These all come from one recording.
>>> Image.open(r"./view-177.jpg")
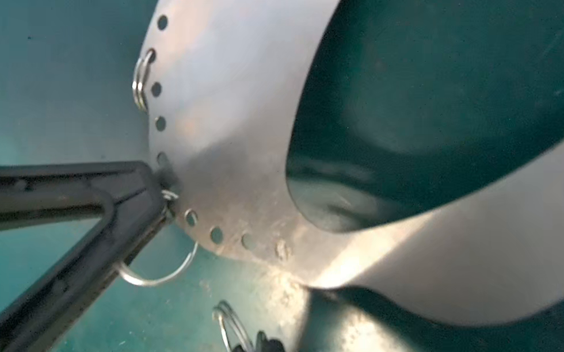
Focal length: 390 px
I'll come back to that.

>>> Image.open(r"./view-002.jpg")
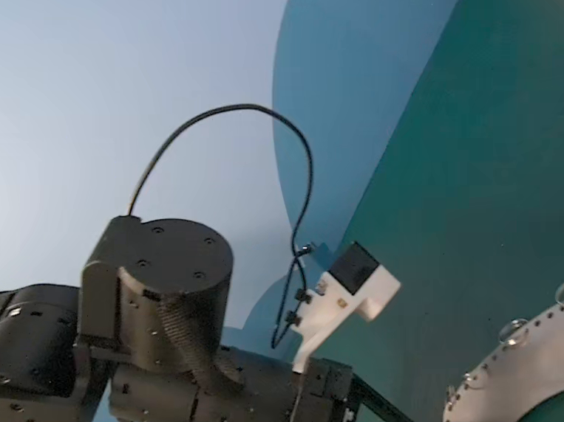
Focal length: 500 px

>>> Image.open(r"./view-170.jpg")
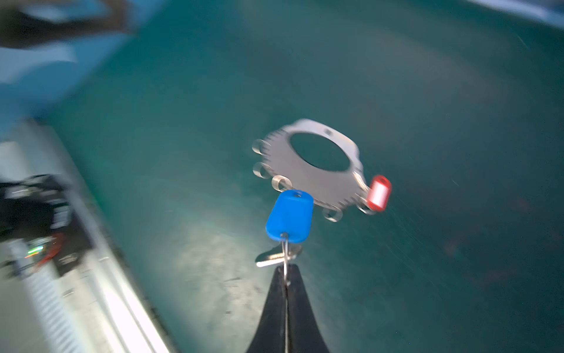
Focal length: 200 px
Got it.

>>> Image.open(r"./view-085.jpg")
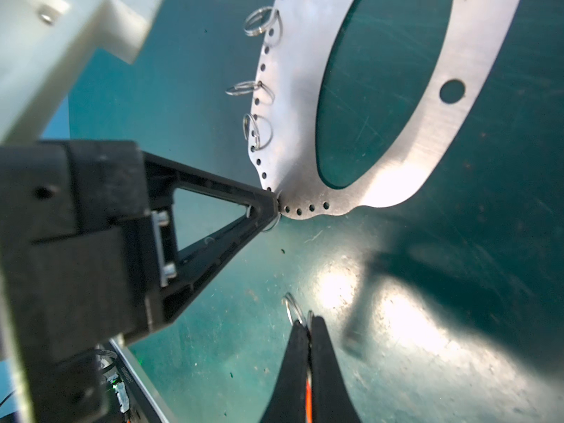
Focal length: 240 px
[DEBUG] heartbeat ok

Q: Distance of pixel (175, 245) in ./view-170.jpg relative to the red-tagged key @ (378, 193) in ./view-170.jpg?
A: The direct distance between the red-tagged key @ (378, 193) in ./view-170.jpg and pixel (175, 245) in ./view-170.jpg works out to 322 millimeters.
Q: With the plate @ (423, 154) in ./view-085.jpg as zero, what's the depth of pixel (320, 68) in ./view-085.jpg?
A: The front-to-back separation from the plate @ (423, 154) in ./view-085.jpg back to pixel (320, 68) in ./view-085.jpg is 26 millimeters.
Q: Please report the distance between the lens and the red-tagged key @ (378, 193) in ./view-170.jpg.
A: Measured from the camera, the red-tagged key @ (378, 193) in ./view-170.jpg is 285 millimeters away.
